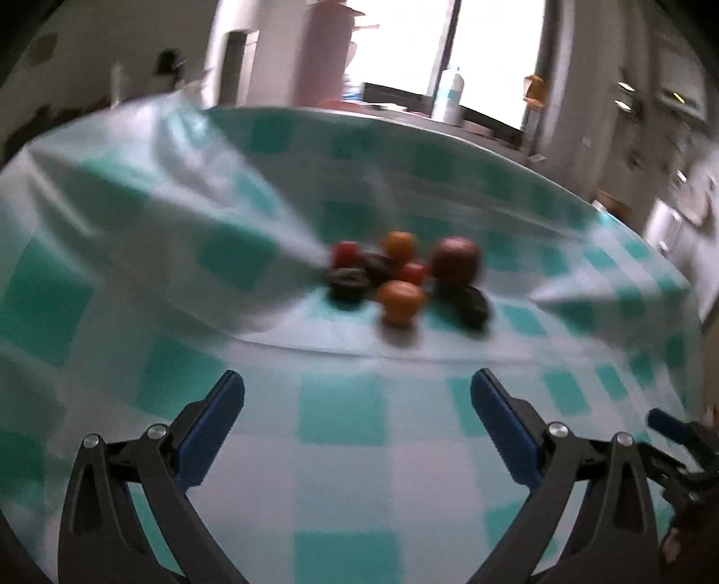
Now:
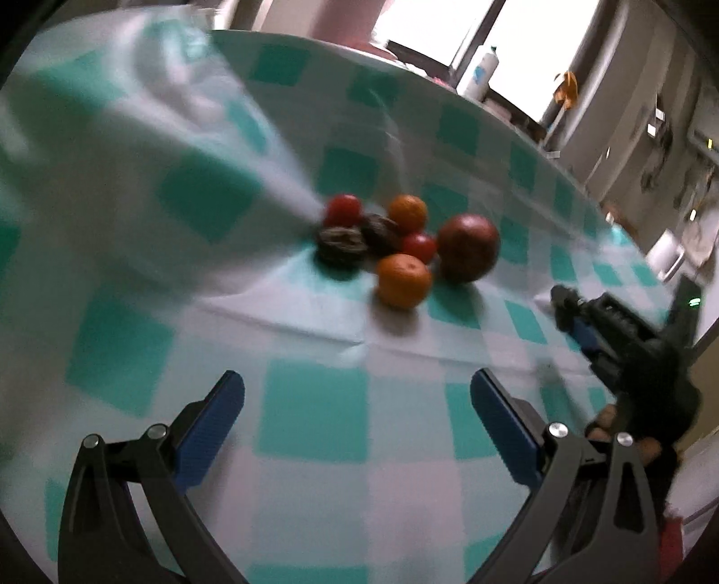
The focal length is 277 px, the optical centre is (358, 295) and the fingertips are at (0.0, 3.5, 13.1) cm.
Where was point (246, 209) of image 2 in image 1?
[267, 265]
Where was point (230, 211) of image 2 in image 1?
[255, 268]
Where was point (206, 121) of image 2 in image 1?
[223, 197]
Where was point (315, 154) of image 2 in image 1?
[315, 210]
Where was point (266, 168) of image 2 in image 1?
[277, 230]
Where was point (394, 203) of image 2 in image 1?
[386, 240]
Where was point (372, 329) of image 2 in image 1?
[380, 343]
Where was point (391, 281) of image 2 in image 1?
[389, 305]
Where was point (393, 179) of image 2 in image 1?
[383, 218]
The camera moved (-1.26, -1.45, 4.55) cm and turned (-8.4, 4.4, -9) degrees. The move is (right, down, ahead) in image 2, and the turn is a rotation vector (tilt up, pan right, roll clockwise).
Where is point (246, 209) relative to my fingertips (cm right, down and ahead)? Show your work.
Same point in image 1: (267, 265)
Lens distortion: small
Corrected for the turn = (267, 265) rotated by (8.4, -4.4, 9) degrees = (249, 205)
Shift in y = 205 - 209 = -4 px, too small to triangulate
Estimated depth: about 16.5 cm
Right of the camera: about -7.4 cm
Down from the camera: about -5.6 cm
Offset = (right, down, depth) - fingertips = (-7.4, -5.6, 16.5) - (0.0, 3.5, 13.1) = (-7.4, -9.1, 3.4) cm
If I closed now, would that point be between the fingertips? no
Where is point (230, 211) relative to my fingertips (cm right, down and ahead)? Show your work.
Same point in image 1: (255, 268)
Lens distortion: too large to triangulate
Estimated depth: about 15.6 cm
Right of the camera: about -8.1 cm
Down from the camera: about -5.3 cm
Offset = (right, down, depth) - fingertips = (-8.1, -5.3, 15.6) - (0.0, 3.5, 13.1) = (-8.1, -8.8, 2.5) cm
If I closed now, would that point be between the fingertips? no
